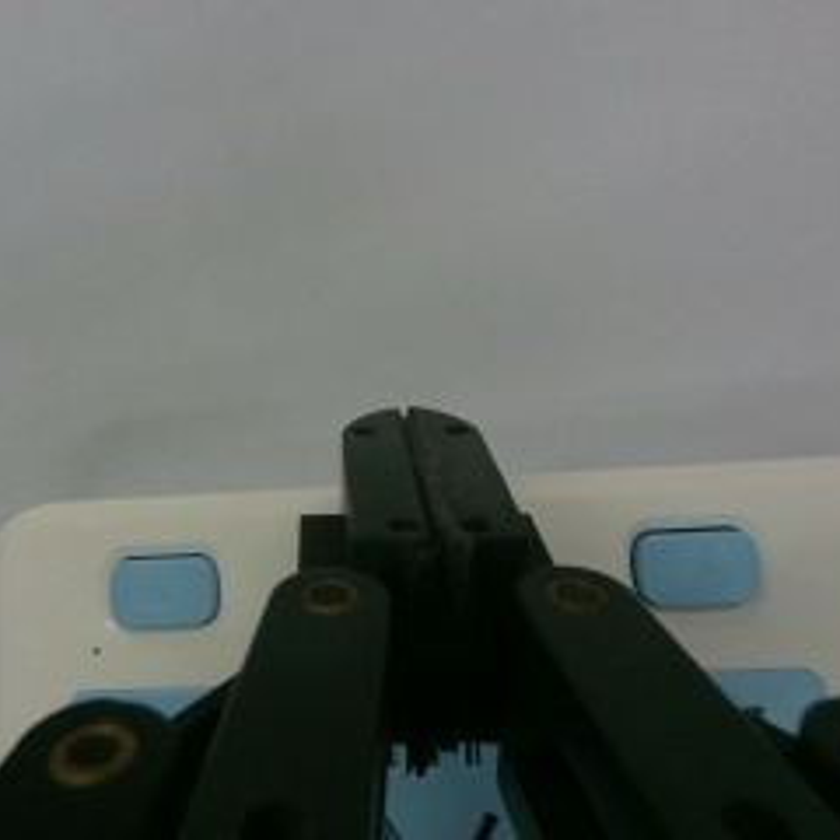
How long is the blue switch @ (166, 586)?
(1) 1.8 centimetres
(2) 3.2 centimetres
1
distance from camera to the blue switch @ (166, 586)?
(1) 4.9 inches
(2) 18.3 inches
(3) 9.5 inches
1
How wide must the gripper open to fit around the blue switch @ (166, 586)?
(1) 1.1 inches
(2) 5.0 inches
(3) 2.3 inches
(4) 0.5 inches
4
